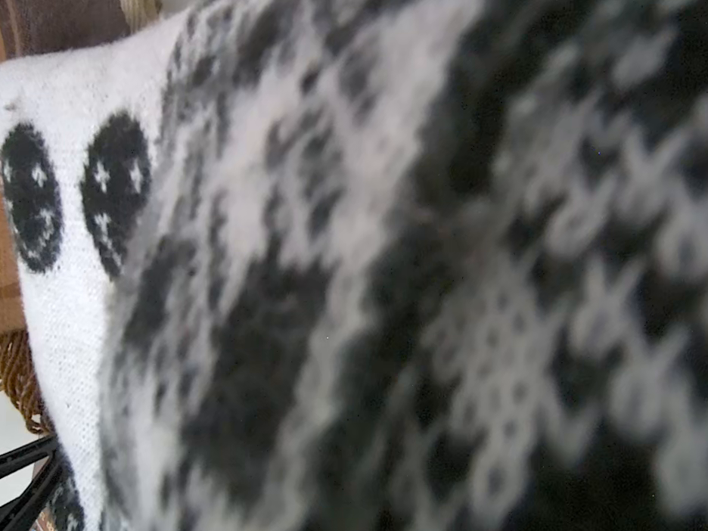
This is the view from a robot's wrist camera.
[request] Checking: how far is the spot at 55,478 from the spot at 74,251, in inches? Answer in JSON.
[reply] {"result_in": 6.7}
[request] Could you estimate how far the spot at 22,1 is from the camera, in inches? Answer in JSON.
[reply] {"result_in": 10.7}
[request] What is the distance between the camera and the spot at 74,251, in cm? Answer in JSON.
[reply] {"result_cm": 16.9}
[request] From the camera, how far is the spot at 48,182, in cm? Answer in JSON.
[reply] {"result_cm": 17.4}
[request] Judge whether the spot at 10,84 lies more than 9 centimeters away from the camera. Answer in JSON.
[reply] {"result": true}
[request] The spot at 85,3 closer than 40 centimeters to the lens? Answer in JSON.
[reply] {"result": true}
